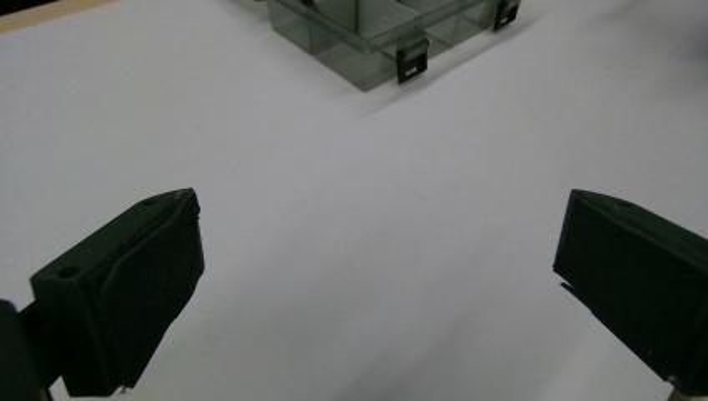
How far does the box at 379,39 lie from the point of view of this shot?
I'd say 23.3 cm.
Pick the farther one: point 596,288 or point 613,54.
Point 613,54 is the farther one.
I need to know which of point 257,276 and point 334,22 is farther from the camera.
That's point 334,22.
Which is nearer to the camera, would you say: point 615,206 or point 458,358?
Pretty sure it's point 615,206.
i need the depth for point 530,186
I'd say 20.8 cm.
Checking: how far is the box at 379,39 from point 530,186?
Roughly 13.0 cm.
